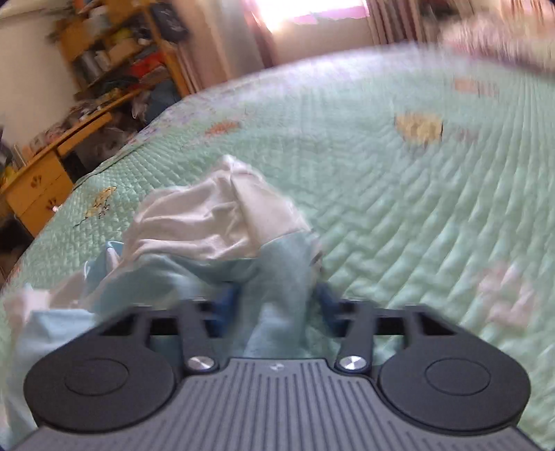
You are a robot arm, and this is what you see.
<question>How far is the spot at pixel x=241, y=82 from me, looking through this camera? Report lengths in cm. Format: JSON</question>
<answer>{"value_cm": 115}</answer>
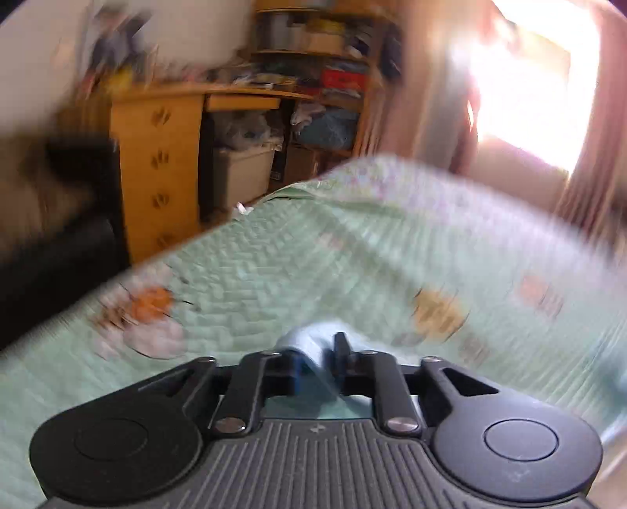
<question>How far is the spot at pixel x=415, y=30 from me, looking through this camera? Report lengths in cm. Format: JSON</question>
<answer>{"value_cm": 142}</answer>
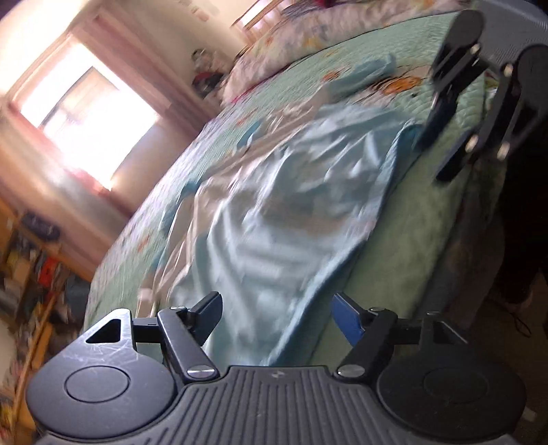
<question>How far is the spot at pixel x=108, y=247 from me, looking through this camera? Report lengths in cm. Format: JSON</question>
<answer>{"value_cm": 199}</answer>
